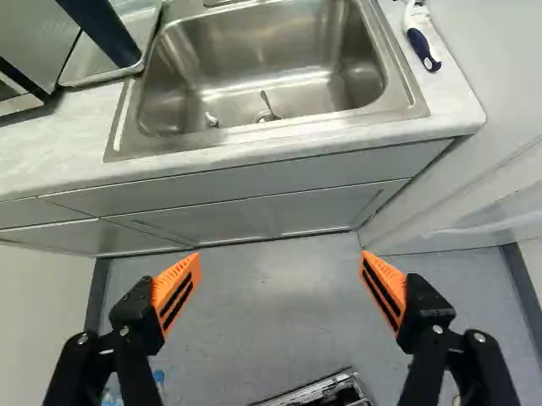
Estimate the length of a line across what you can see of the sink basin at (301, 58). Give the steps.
True size ≈ 61.3 cm
Edges: (126, 82), (397, 46)
Apparent size = √((397 - 126)² + (82 - 46)²) = 273 px
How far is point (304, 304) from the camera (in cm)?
99.6
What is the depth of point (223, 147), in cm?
38.6
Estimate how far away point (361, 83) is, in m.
0.51
